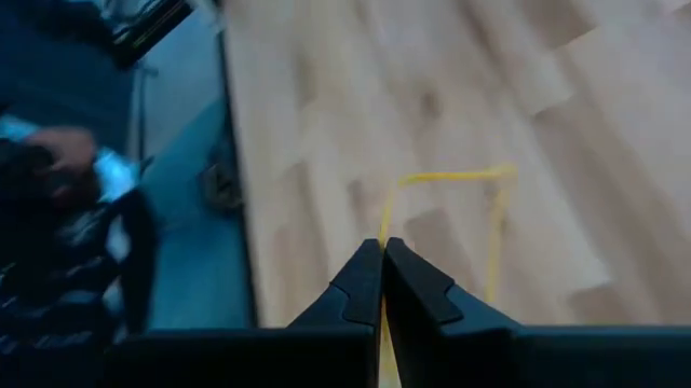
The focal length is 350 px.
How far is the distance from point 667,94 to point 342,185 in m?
0.28

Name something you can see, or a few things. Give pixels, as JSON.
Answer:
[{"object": "yellow rubber band", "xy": [448, 176]}]

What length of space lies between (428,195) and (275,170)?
0.643 feet

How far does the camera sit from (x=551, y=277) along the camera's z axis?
262mm

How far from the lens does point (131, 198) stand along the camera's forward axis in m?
0.69

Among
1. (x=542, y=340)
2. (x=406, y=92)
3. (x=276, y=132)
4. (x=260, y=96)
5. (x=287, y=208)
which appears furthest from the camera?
(x=260, y=96)

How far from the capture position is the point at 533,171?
0.29 m

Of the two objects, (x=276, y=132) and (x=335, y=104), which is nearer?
(x=335, y=104)

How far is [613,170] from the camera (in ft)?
0.85

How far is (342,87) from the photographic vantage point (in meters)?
0.41

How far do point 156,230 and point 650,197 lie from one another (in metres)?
0.72

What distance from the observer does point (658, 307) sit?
0.750 feet

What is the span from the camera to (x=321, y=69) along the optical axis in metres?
0.44

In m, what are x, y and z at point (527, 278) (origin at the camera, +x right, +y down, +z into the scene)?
(0.135, 0.066, 0.270)

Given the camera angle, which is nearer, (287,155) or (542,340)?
(542,340)

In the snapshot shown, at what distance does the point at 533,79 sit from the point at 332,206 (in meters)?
0.23

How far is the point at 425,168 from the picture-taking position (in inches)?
13.22

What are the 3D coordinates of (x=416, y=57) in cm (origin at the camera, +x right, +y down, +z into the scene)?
(6.8, -14.6, 37.5)
